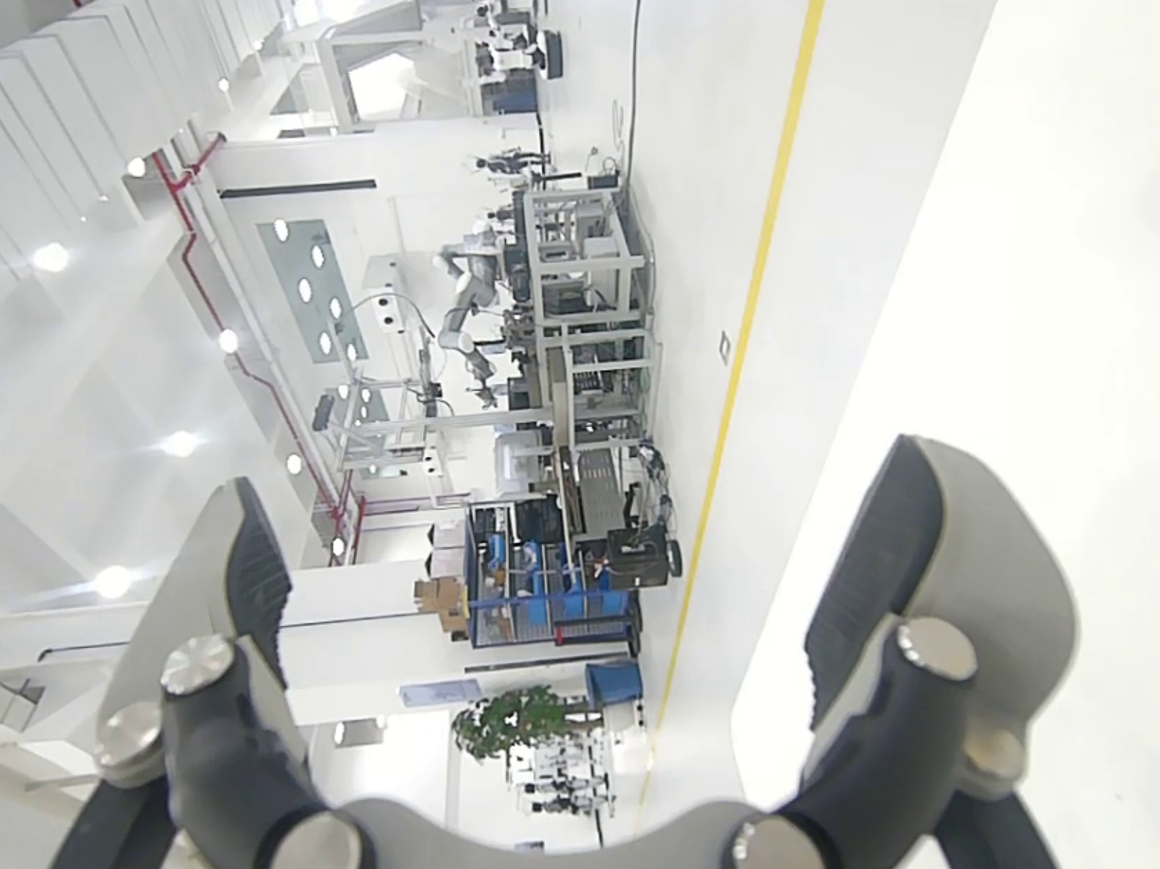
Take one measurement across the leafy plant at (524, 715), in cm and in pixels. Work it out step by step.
Physical span ≈ 113.0 cm
Opposite edges: (455, 739), (566, 702)
Span in pixels = √((566 − 455)² + (739 − 702)²) = 117 px
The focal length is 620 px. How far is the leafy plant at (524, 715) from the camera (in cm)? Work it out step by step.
Distance from the camera = focal length × physical span ÷ span in pixels = 620 × 113.0 ÷ 117 = 598.8 cm
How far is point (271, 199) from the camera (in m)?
5.87
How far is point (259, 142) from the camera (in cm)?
555.3
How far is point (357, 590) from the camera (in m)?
5.76
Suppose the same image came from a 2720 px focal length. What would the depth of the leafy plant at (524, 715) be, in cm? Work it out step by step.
Distance from the camera = focal length × physical span ÷ span in pixels = 2720 × 113.0 ÷ 117 = 2627.0 cm
